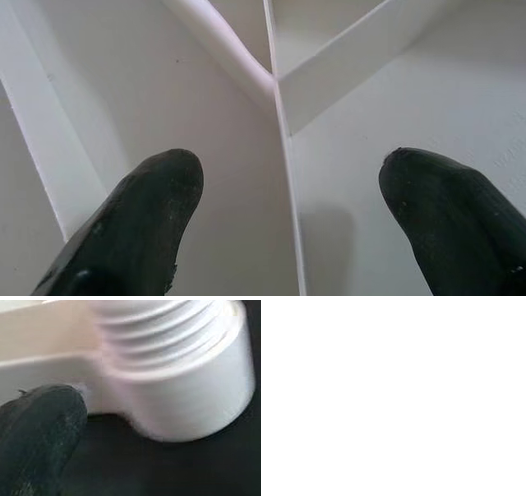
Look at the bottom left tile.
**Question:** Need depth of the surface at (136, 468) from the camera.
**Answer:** 15 cm

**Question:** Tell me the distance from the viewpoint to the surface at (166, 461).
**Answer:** 15 cm

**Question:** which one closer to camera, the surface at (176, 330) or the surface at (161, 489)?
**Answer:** The surface at (176, 330)

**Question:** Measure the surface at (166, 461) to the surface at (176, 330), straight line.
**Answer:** 6 cm

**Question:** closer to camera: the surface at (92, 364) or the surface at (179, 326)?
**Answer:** The surface at (179, 326)

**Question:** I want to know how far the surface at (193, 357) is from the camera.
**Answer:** 12 cm

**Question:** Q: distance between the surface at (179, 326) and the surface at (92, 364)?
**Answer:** 4 cm

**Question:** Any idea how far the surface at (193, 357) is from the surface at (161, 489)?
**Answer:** 5 cm

